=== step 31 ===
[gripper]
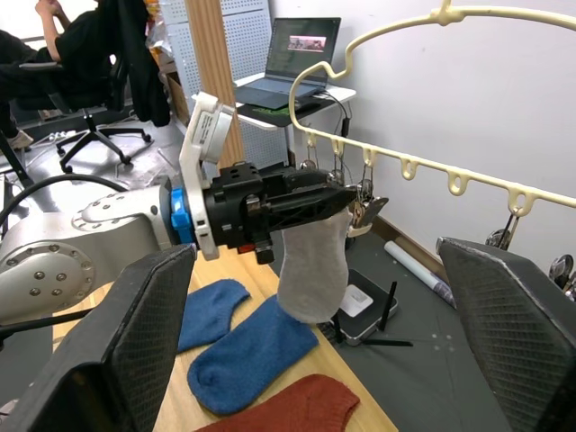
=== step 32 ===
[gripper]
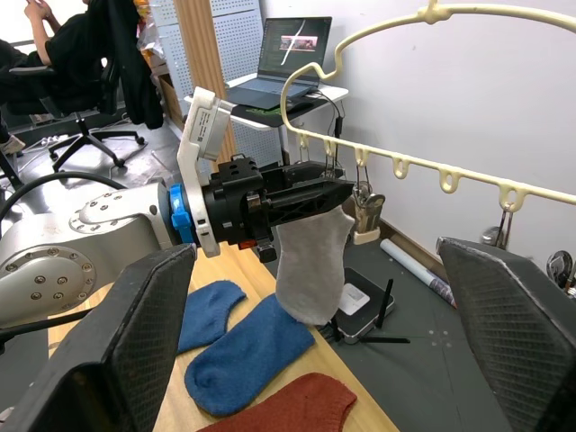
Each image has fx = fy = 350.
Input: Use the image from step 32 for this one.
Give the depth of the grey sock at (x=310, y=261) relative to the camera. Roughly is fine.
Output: 37 cm
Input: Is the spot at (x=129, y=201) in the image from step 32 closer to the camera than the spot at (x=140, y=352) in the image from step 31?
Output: no
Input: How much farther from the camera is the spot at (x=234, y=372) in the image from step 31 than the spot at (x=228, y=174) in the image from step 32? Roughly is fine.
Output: 11 cm
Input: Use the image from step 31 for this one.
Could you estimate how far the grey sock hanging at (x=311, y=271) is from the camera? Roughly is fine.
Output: 37 cm
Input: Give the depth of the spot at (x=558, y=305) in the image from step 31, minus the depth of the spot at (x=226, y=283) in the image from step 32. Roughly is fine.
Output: -42 cm
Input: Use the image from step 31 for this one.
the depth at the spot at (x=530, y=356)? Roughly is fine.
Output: 7 cm
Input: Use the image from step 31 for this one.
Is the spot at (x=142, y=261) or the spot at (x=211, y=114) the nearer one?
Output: the spot at (x=142, y=261)
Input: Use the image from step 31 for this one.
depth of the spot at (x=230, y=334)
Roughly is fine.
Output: 41 cm
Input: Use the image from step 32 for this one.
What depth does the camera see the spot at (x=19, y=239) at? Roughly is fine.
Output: 21 cm
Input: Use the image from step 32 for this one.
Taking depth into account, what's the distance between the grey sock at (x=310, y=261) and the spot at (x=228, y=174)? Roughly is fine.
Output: 15 cm
